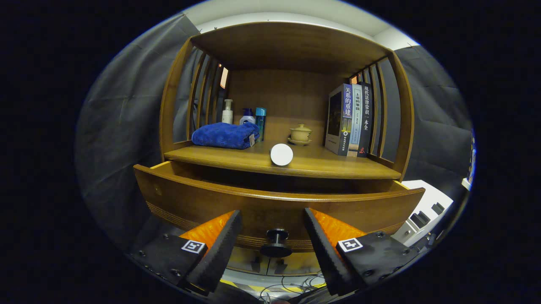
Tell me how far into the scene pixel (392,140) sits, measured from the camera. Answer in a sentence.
The distance between the camera and pixel (392,140) comes out to 0.656 m.
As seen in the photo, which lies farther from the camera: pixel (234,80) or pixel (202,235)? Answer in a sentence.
Between pixel (234,80) and pixel (202,235), the one lying at greater depth is pixel (234,80).
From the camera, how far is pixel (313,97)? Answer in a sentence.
The z-distance from the camera to pixel (313,97) is 0.605 m.
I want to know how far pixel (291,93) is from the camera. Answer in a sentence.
Pixel (291,93) is at a depth of 0.614 m.
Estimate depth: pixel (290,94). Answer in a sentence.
Pixel (290,94) lies at roughly 0.617 m from the camera.
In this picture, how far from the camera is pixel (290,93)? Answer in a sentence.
Relative to the camera, pixel (290,93) sits at a depth of 0.615 m.
